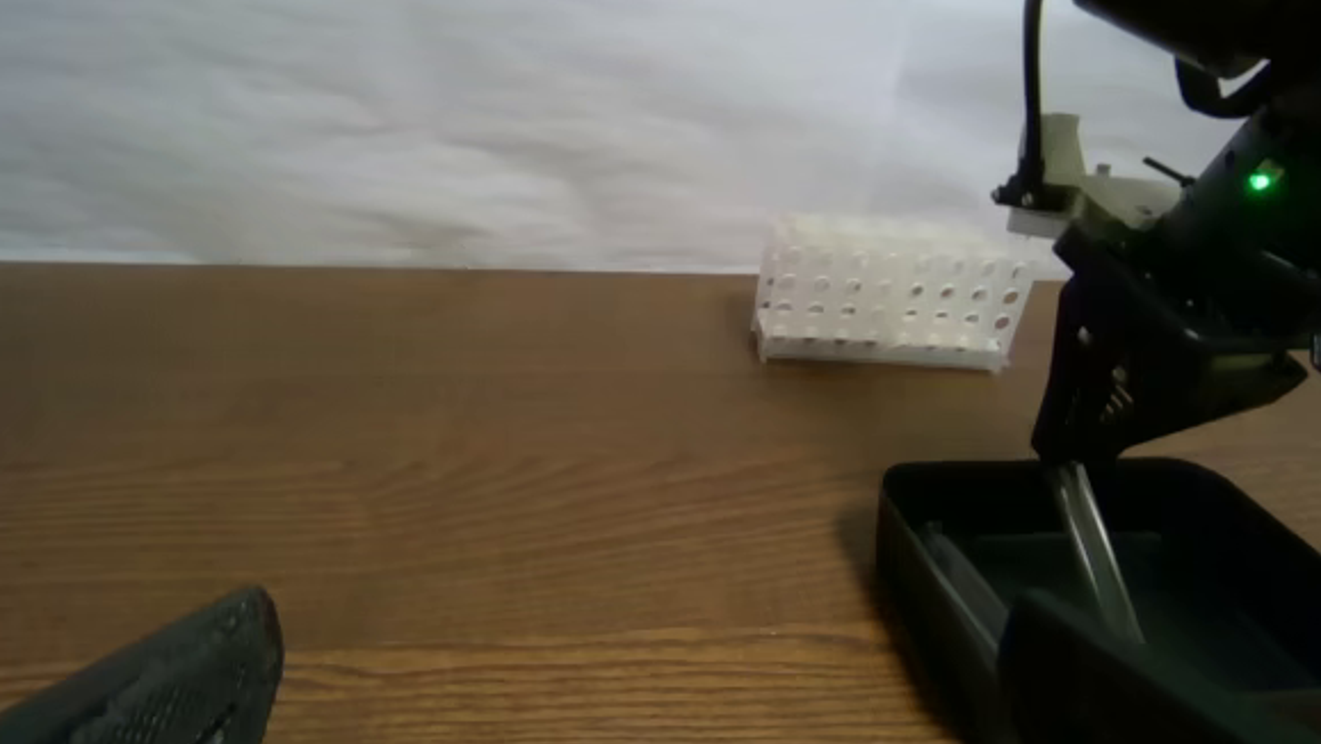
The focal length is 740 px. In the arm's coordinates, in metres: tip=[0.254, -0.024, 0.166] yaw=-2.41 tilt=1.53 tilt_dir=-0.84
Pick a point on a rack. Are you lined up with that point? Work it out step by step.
Rack: at (895, 295)
Going straight down, the gripper lands: below the image
Gap right in the image ≈ 0.171 m
Gap up in the image ≈ 0.399 m
Image right, in the arm's axes = (cos(yaw), sin(yaw)) = (cos(-2.41), sin(-2.41)) = (-0.744, -0.668)
Image up, in the arm's axes = (-sin(yaw), cos(yaw)) = (0.668, -0.744)
Move = gap right × image right + gap up × image up = 0.171 × (-0.744, -0.668) + 0.399 × (0.668, -0.744) = (0.139, -0.411) m
Target = tip + move = (0.254, -0.024) + (0.139, -0.411) = (0.393, -0.435) m
Distance to move = √(0.139² + (-0.411)²) = 0.434 m
Lined up (within 0.02 m)? 0.434 ≥ 0.02, so no
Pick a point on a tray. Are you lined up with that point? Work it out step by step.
Tray: at (957, 601)
Going straight down, the gripper lands: below the image
Gap right in the image ≈ 0.132 m
Gap up in the image ≈ 0.146 m
Image right, in the arm's axes = (cos(yaw), sin(yaw)) = (cos(-2.41), sin(-2.41)) = (-0.744, -0.668)
Image up, in the arm's axes = (-sin(yaw), cos(yaw)) = (0.668, -0.744)
Move = gap right × image right + gap up × image up = 0.132 × (-0.744, -0.668) + 0.146 × (0.668, -0.744) = (-0.001, -0.197) m
Target = tip + move = (0.254, -0.024) + (-0.001, -0.197) = (0.253, -0.221) m
Distance to move = √((-0.001)² + (-0.197)²) = 0.197 m
Lined up (within 0.02 m)? 0.197 ≥ 0.02, so no
